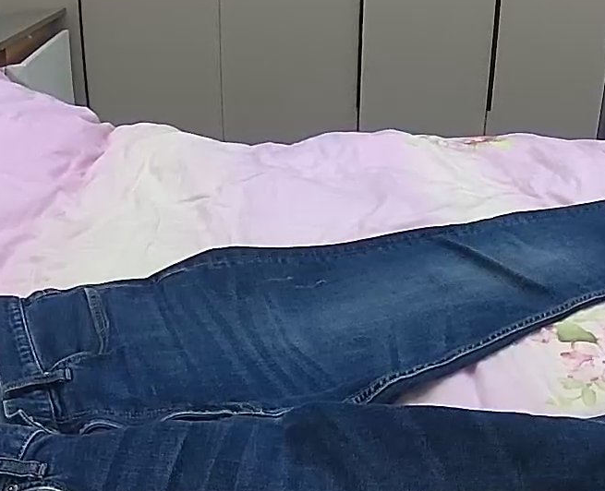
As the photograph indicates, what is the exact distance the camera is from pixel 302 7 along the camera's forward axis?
2062mm

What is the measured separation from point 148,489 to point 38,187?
59.0 cm

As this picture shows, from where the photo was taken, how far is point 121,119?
2176mm

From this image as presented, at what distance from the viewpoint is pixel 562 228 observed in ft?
2.650

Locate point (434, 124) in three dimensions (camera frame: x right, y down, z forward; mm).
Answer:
(431, -410, 2241)

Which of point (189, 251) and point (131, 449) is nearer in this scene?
point (131, 449)

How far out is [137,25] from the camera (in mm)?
2053

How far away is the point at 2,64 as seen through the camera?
1446 millimetres

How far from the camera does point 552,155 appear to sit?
1029 millimetres

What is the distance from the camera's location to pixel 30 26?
1656mm

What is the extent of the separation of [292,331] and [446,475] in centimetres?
23.0

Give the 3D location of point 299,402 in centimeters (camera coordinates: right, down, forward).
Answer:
(-0.3, 11.8, 51.0)

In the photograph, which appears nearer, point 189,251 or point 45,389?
point 45,389

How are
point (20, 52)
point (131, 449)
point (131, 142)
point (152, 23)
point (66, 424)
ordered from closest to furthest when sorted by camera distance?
point (131, 449), point (66, 424), point (131, 142), point (20, 52), point (152, 23)

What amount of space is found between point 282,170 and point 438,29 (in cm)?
137.2

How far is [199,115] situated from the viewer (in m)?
2.189

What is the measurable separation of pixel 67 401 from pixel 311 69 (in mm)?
1787

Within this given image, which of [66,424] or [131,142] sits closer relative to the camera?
[66,424]

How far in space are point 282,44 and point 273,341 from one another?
1.669 metres

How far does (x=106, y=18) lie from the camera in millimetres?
2034

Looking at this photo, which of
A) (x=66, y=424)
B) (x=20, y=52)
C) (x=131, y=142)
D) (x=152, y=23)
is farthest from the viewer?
(x=152, y=23)

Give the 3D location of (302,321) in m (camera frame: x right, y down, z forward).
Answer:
(0.000, 0.070, 0.637)

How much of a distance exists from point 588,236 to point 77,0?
5.835 ft
